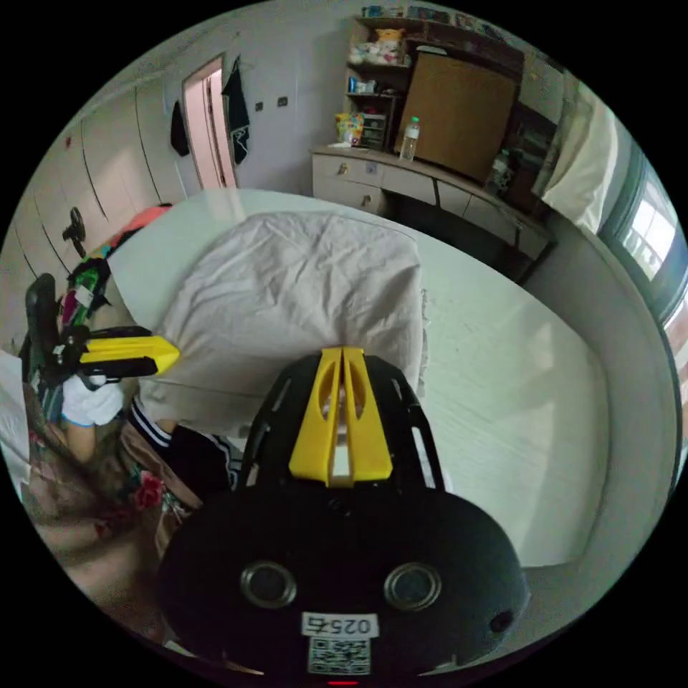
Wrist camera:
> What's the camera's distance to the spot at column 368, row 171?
Approx. 0.889 metres.
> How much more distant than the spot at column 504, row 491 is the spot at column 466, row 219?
Approx. 0.706 metres.
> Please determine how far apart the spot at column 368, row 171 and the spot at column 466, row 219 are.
Approx. 0.615 metres.
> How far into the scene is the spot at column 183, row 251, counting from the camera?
Approx. 0.324 metres.
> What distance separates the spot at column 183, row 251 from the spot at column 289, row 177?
Approx. 2.107 metres.
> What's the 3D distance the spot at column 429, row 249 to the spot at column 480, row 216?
Approx. 0.859 metres.
